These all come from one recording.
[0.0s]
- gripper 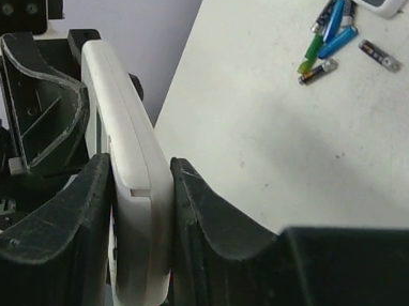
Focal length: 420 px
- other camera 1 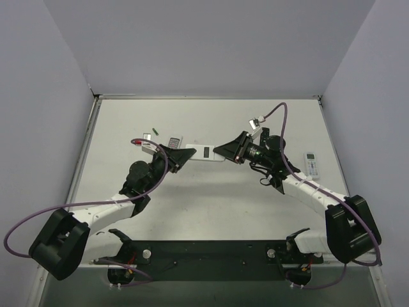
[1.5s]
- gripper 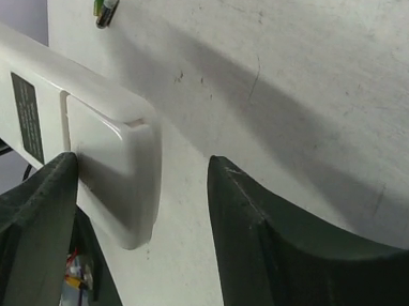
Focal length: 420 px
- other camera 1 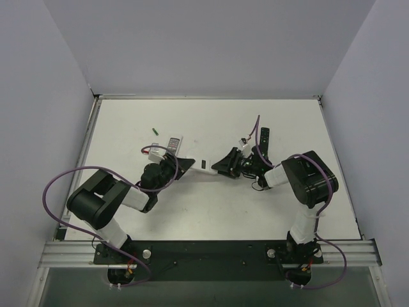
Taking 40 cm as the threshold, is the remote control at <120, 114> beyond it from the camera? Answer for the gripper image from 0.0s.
No.
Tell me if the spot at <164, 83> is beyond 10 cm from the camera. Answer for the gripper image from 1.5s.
Yes.
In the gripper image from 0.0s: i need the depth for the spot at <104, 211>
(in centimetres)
11.4 cm from the camera.
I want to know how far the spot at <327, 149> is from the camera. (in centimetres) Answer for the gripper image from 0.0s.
It's roughly 40.4 cm from the lens.
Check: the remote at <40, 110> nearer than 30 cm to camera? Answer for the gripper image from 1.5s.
Yes.
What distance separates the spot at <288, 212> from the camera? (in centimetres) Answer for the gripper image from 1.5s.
Looks like 9.7 cm.
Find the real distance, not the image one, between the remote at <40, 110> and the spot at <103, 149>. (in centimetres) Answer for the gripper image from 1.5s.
Roughly 3.8 cm.
